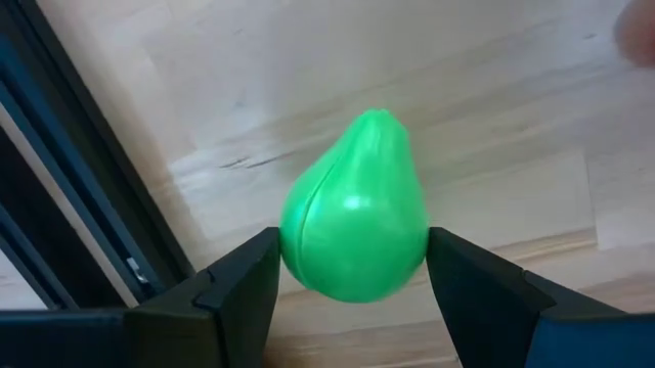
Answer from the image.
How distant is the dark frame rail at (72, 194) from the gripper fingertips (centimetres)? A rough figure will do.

12 cm

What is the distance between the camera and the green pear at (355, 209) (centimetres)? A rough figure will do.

9 cm

